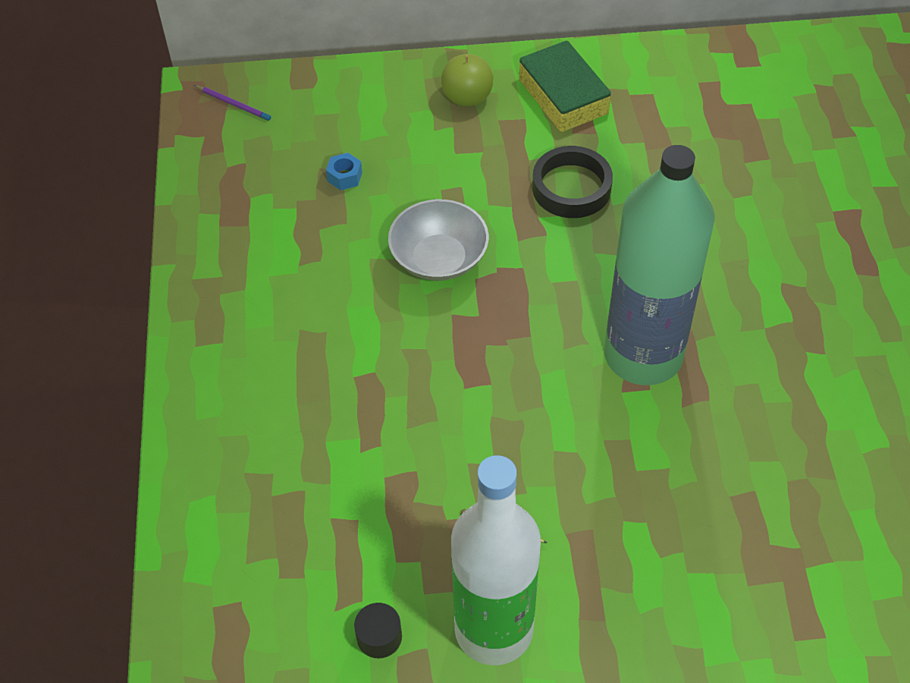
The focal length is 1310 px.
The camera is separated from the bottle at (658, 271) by 1.26 m.
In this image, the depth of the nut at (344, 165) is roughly 1.60 m.
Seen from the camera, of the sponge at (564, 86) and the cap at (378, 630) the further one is the sponge.
